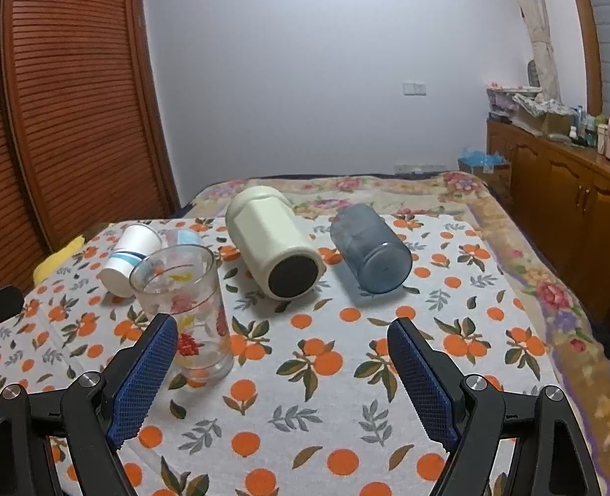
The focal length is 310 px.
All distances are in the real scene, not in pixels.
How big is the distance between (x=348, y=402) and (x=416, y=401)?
0.457ft

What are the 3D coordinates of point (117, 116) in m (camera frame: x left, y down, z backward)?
(0.749, -0.525, -0.971)

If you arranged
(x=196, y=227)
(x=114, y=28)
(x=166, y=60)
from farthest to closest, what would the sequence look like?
(x=166, y=60) → (x=114, y=28) → (x=196, y=227)

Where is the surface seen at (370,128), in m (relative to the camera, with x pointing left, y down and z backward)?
(-0.480, -0.848, -2.027)

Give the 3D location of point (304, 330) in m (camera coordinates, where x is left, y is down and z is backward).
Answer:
(0.000, 0.077, -0.279)

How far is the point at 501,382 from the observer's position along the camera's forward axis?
0.20 meters

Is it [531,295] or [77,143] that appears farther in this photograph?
[77,143]

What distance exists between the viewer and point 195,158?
7.468ft

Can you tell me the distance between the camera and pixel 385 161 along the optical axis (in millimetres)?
2137

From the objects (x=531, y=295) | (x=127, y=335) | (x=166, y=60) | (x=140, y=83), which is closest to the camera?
(x=127, y=335)

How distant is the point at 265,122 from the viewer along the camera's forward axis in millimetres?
2085

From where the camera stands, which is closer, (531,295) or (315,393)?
(315,393)

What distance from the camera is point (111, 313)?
304 millimetres

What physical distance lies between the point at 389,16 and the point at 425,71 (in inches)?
18.44

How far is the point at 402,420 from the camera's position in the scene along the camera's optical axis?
7.39 inches

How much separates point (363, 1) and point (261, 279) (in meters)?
2.17

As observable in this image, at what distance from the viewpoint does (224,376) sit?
235 millimetres

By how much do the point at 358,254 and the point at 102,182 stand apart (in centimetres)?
104.0

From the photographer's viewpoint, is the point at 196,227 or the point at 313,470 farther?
the point at 196,227

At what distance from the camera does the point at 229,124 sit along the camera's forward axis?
83.17 inches

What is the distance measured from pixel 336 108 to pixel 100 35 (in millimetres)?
1595

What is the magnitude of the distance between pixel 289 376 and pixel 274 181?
4.332 feet

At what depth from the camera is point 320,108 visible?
1993 millimetres
